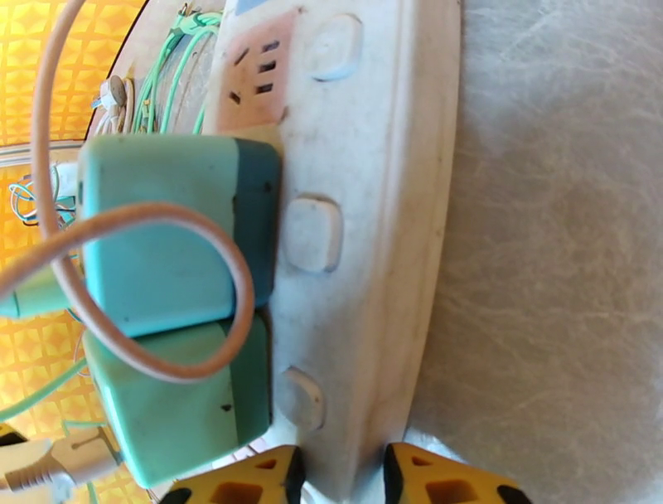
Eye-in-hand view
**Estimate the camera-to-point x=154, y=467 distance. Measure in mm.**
65

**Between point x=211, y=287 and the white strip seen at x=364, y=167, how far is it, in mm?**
40

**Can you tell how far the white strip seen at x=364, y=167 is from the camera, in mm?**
64

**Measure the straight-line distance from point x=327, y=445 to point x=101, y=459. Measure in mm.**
60

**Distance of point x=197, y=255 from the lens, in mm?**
66

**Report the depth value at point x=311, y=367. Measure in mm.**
80

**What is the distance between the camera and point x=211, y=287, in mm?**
71

